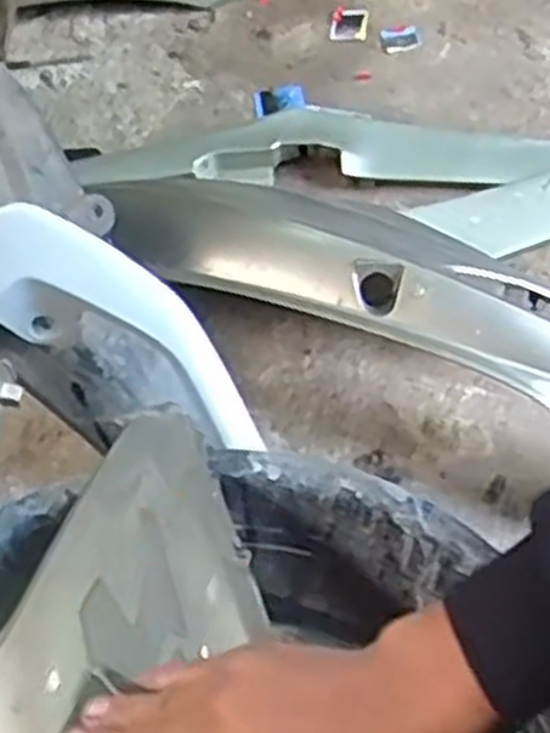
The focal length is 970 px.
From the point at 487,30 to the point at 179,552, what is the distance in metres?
0.887

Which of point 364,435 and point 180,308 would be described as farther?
point 364,435

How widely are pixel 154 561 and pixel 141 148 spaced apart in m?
0.685

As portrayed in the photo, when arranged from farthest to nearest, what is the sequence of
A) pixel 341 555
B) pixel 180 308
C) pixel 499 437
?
pixel 499 437, pixel 180 308, pixel 341 555

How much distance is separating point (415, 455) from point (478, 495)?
0.216 ft

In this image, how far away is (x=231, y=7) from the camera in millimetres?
1257

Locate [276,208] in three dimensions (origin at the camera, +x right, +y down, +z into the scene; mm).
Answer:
(1, -146, 881)

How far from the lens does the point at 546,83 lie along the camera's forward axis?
1.118 m

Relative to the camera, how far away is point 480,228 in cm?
98.6

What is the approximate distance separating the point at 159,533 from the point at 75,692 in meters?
0.094

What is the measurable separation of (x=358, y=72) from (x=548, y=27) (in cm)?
25.1

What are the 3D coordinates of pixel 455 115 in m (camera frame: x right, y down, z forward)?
(0.215, -0.298, 1.115)

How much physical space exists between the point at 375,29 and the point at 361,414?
0.564 metres

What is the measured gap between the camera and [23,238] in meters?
0.682

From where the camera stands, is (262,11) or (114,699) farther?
(262,11)

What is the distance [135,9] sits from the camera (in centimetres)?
127.3

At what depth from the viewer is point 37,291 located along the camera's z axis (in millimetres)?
701

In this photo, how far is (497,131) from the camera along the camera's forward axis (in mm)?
1095

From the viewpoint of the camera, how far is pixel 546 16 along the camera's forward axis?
118.2cm

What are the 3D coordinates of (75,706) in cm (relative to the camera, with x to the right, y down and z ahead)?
(-9.1, 15.5, 47.6)

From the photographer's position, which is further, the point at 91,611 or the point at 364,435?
the point at 364,435

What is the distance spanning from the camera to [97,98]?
46.65 inches

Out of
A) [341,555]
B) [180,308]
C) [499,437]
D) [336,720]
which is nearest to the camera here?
[336,720]
